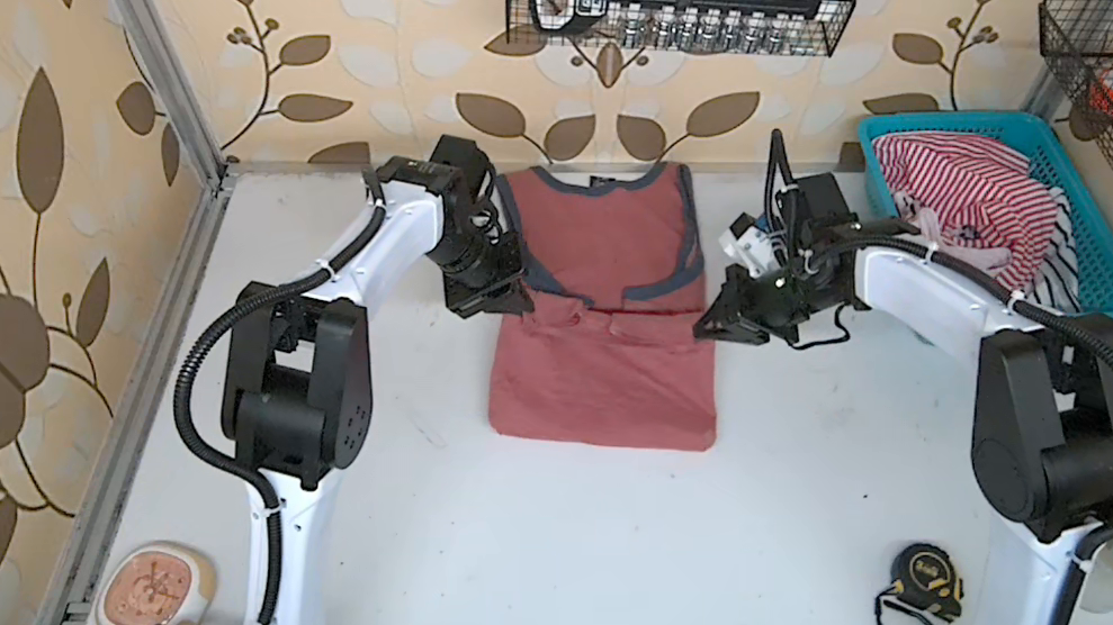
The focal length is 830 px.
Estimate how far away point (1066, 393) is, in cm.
57.8
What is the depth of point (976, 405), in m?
0.570
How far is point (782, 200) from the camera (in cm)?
84.1
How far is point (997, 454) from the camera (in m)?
0.555
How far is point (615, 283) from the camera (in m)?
1.088
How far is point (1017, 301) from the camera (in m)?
0.573
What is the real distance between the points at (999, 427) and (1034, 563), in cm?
10.6
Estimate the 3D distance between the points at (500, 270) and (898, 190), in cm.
59.3
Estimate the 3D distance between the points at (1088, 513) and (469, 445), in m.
0.604
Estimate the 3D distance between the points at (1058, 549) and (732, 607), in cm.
36.4
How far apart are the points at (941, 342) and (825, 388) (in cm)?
38.3
